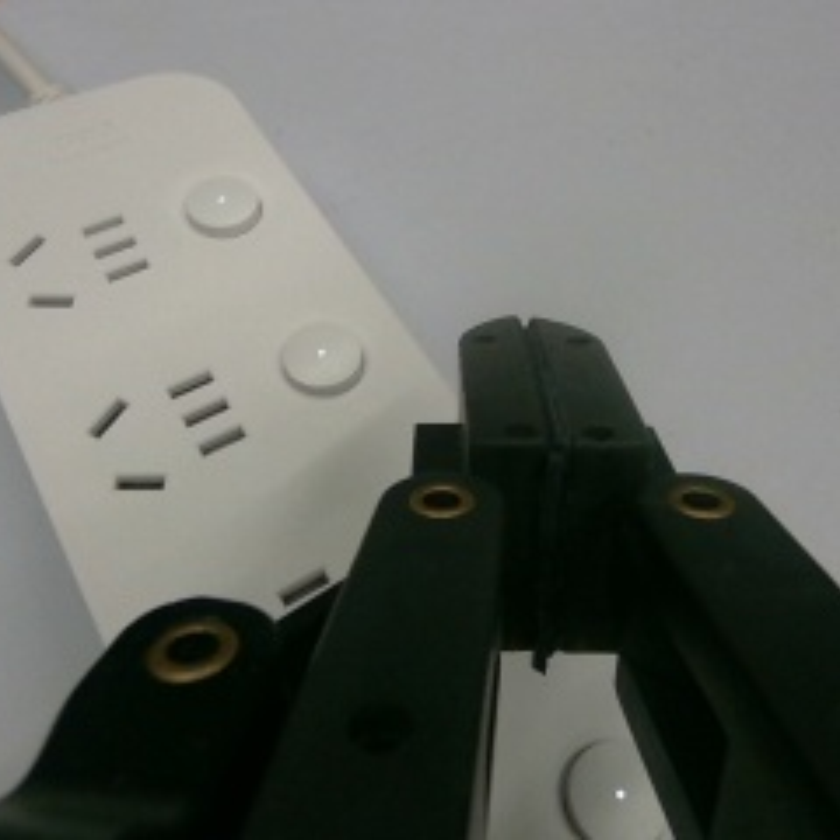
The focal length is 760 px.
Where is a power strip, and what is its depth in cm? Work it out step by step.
Location: (61, 351)
Opposite edges: (7, 419), (362, 269)
Size in pixels = sqrt((362 - 7)^2 + (419 - 269)^2) = 385 px
True size ≈ 6.7 cm
Depth = focal length * true size / size in pixels = 760 * 6.7 / 385 = 13.2 cm
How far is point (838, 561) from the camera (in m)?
0.17
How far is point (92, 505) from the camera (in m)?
0.12
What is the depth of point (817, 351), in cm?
19.5
